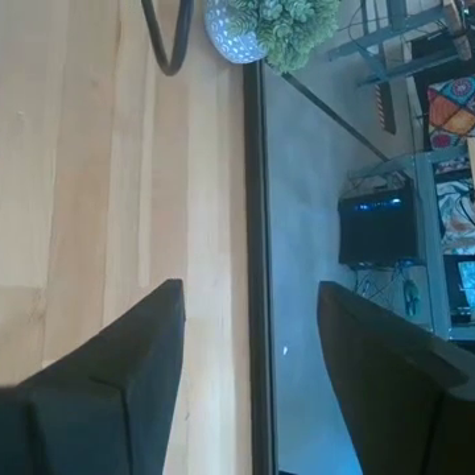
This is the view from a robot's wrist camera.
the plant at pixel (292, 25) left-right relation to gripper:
right
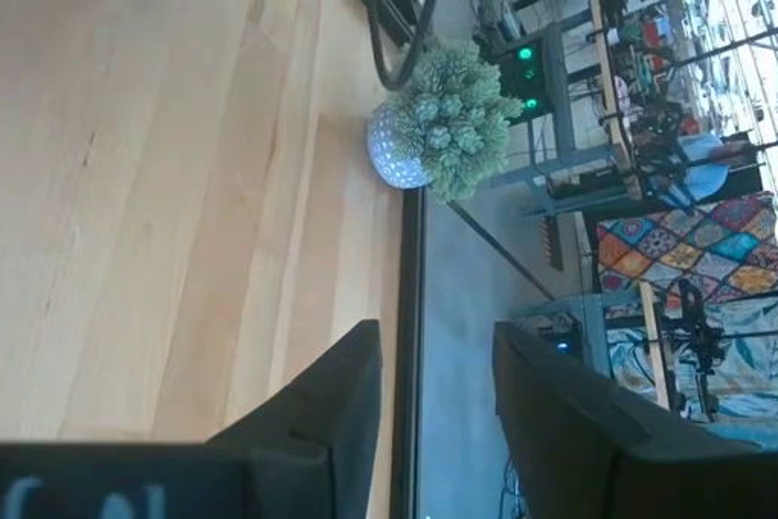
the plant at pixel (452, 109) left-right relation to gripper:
right
